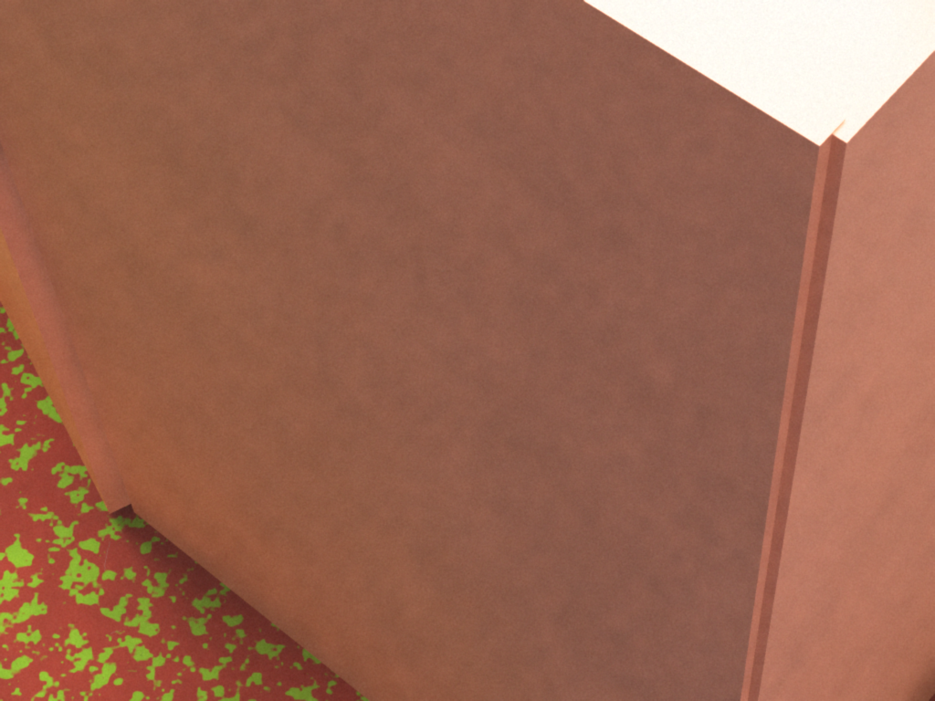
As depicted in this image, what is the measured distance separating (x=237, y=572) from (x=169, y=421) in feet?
0.366

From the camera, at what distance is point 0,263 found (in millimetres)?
939

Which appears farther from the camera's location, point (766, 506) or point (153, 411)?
point (153, 411)

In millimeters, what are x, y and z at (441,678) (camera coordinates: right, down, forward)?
(-10, 126, 875)

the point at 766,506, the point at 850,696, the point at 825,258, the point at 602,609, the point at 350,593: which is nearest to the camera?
the point at 825,258

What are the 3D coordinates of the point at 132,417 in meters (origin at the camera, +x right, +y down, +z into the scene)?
(-0.135, 0.027, 0.918)

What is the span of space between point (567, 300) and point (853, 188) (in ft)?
0.390

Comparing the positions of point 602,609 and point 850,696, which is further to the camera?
point 850,696

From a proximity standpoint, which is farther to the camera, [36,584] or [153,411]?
[36,584]

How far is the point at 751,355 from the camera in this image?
0.525 metres

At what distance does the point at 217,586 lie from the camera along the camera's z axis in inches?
39.48

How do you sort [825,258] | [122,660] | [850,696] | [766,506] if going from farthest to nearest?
[122,660] → [850,696] → [766,506] → [825,258]

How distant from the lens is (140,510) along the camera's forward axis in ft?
3.330

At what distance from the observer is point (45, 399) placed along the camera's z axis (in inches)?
41.65

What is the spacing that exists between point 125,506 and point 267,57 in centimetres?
46.4

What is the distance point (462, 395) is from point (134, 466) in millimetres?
339

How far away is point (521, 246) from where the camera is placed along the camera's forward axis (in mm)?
568

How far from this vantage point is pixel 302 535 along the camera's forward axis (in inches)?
34.25

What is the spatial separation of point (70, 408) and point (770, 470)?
451mm

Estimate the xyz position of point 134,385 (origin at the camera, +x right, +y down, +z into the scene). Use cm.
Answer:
(-12.9, 1.4, 88.5)

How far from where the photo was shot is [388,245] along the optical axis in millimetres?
624

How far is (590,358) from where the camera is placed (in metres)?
0.586

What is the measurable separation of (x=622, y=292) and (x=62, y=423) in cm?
55.2
